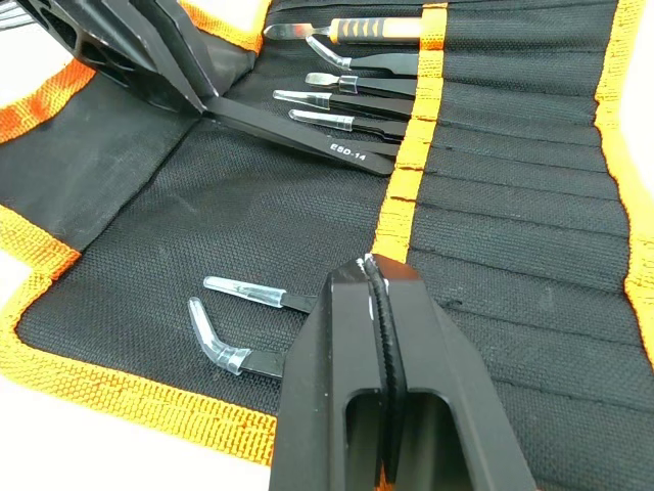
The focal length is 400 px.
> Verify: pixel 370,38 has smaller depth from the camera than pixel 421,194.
nope
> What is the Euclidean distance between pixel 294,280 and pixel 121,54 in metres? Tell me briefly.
0.094m or so.
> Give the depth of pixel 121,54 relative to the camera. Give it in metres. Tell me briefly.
0.130m from the camera.
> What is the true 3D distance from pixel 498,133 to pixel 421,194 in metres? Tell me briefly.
That's roughly 0.044m.
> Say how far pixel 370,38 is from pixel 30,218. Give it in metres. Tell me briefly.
~0.149m
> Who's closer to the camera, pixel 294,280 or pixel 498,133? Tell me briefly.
Pixel 294,280, by the look of it.
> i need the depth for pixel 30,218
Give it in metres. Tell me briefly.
Approximately 0.131m.
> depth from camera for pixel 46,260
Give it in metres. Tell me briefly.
Approximately 0.121m.
